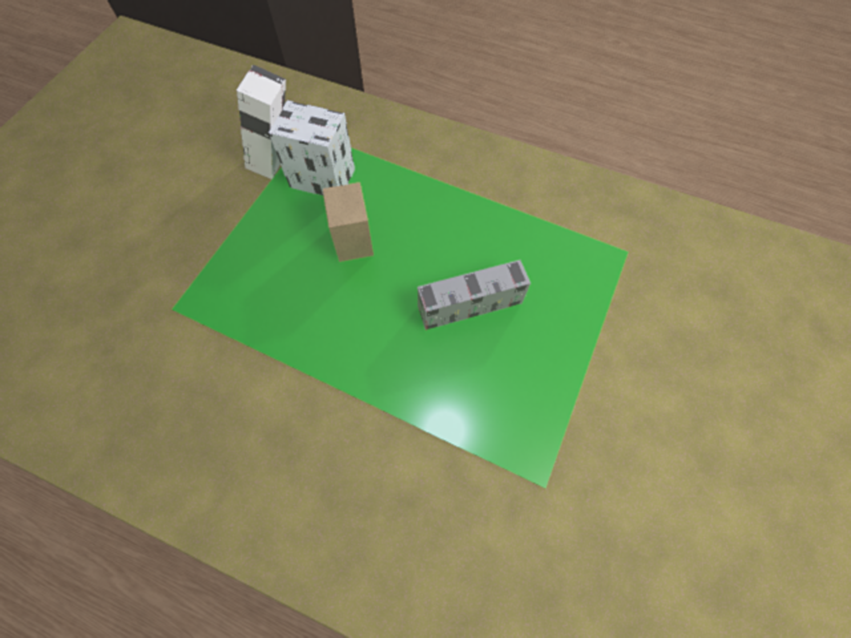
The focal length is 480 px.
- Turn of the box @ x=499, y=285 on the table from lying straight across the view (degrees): 17
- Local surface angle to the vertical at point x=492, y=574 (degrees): 90
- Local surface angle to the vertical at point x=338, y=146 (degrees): 0
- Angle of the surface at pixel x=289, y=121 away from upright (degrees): 90
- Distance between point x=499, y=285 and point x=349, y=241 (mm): 225
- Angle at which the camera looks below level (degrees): 65
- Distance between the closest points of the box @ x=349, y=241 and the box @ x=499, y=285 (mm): 112
